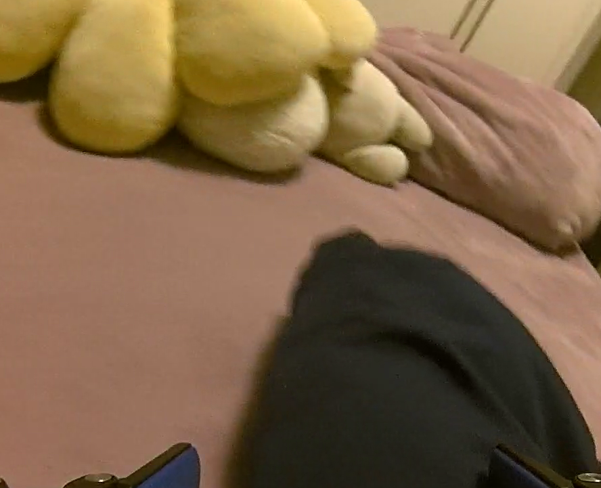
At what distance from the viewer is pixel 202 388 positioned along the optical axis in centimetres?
28.5

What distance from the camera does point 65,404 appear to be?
0.237 meters

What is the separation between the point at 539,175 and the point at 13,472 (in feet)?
2.533

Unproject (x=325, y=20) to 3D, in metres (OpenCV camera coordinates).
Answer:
(0.023, -0.245, 0.513)

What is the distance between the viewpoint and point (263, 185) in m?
0.536

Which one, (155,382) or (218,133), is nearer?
(155,382)

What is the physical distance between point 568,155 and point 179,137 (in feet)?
1.965

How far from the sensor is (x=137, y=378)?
0.890 feet

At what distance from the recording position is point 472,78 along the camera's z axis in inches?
30.73

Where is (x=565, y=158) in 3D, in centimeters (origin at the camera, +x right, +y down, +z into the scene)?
(42.4, -15.3, 73.6)

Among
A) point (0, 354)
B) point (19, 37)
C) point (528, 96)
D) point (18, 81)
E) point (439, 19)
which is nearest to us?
point (0, 354)

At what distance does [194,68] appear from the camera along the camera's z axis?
0.466 metres

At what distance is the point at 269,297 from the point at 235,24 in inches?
10.56

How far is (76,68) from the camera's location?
0.458m

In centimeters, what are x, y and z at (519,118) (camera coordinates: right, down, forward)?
(34.6, -21.5, 74.8)

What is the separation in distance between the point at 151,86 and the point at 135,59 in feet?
0.113

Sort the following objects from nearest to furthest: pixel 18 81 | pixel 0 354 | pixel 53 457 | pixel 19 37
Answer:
1. pixel 53 457
2. pixel 0 354
3. pixel 19 37
4. pixel 18 81

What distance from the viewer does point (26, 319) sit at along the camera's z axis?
272 millimetres

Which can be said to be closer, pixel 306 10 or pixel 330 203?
pixel 306 10

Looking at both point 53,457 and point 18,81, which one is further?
point 18,81

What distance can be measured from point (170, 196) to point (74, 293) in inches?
6.41

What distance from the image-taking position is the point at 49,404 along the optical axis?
23.2 cm

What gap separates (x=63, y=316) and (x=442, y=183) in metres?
0.603
